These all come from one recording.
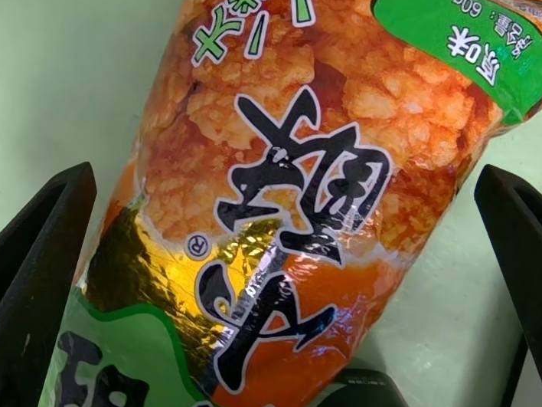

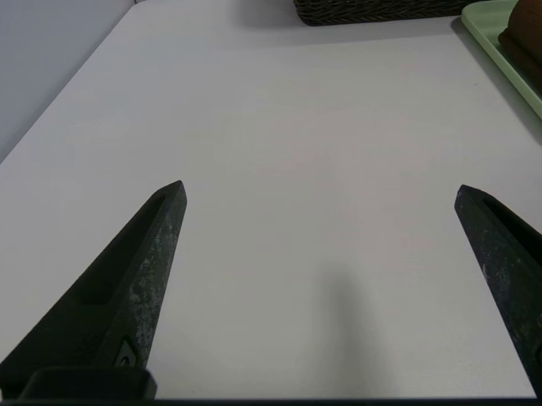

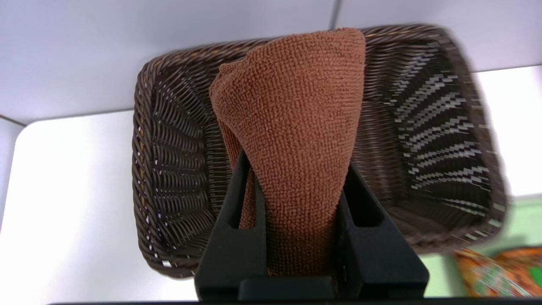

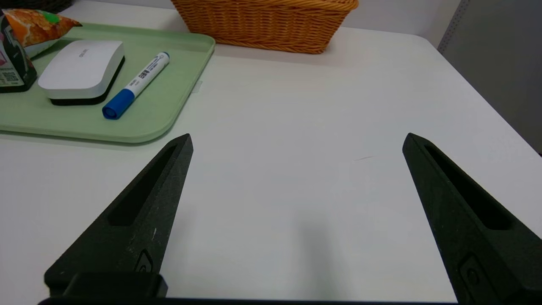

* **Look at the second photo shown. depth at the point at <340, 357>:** 0.164 metres
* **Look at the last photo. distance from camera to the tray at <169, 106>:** 0.306 metres
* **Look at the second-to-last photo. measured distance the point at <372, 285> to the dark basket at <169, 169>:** 0.231 metres
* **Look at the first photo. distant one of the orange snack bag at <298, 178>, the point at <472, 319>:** the point at <472, 319>
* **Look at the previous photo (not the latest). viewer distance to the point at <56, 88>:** 0.299 metres
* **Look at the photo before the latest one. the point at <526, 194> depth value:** 0.306 metres
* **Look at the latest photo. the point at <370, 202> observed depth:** 0.231 metres
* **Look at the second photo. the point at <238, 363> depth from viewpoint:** 0.169 metres
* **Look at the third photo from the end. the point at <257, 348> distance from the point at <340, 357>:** 0.039 metres
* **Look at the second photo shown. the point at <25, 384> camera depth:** 0.062 metres
